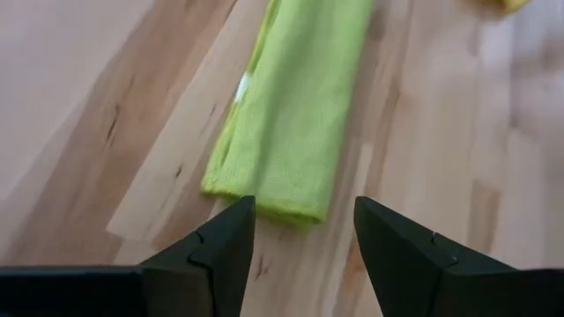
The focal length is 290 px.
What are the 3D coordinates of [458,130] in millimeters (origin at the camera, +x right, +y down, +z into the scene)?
(151, -26, 245)

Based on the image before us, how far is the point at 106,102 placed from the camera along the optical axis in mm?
158

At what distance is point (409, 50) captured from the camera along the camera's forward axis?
0.823 ft

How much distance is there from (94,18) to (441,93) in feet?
0.87

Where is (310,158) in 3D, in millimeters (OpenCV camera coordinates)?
(16, -2, 173)

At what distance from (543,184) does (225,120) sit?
0.968 feet

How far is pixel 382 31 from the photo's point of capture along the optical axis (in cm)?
24.6

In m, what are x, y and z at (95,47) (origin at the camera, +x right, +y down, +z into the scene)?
(-0.109, -0.066, 0.164)

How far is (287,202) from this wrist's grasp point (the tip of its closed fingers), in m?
0.05

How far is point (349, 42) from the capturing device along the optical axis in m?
0.21

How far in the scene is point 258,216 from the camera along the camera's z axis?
0.560ft

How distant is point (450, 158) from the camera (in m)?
0.23

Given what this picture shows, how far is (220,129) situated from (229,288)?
0.394 ft

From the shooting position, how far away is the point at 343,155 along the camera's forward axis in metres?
0.20

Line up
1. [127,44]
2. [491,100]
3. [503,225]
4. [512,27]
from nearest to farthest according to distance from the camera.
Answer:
[127,44], [503,225], [491,100], [512,27]

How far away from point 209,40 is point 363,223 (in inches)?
6.23

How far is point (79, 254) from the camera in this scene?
13.8 cm

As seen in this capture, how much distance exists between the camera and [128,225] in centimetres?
14.7

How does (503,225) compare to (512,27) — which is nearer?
(503,225)

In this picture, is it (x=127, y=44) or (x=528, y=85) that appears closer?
(x=127, y=44)

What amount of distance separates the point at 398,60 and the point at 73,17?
0.23 meters

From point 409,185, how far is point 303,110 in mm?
100

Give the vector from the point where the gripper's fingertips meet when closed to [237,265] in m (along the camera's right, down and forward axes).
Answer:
(-0.023, 0.009, -0.032)

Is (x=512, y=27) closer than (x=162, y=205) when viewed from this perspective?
No

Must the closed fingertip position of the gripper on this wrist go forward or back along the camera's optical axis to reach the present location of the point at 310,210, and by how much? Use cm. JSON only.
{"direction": "forward", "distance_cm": 5.0}

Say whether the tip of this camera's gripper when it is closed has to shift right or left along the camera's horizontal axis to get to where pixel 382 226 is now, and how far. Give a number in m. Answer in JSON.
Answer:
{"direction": "right", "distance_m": 0.018}

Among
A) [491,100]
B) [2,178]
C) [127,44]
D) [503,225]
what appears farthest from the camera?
[491,100]
